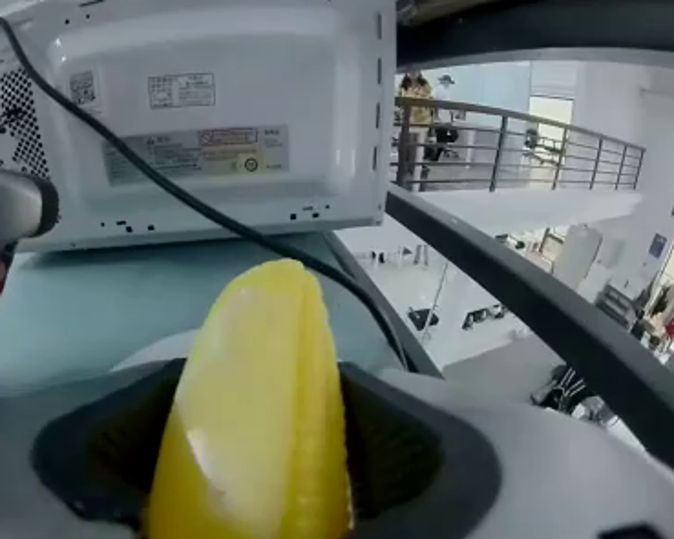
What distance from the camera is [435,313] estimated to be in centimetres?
391.2

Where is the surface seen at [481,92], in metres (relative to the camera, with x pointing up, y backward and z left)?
(3.031, -4.308, -2.778)

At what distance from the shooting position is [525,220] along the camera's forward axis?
313.0cm

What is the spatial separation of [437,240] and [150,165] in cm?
26.2

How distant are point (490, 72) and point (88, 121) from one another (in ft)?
19.340

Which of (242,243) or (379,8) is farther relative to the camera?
(242,243)

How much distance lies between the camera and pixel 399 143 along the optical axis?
2.393 m

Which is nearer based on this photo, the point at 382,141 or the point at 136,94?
the point at 136,94

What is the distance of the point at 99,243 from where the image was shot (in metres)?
0.196

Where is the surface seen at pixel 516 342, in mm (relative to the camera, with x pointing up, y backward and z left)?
(-1271, -4497, -3020)

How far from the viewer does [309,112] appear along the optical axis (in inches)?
7.10

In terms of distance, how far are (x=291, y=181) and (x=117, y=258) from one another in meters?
0.187

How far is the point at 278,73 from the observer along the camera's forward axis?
0.524 ft

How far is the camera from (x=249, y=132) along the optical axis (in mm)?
171

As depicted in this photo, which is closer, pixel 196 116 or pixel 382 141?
pixel 196 116

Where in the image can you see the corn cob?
[254, 406]

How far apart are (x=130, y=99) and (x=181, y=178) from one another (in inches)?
2.71

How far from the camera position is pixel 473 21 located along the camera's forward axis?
144 millimetres
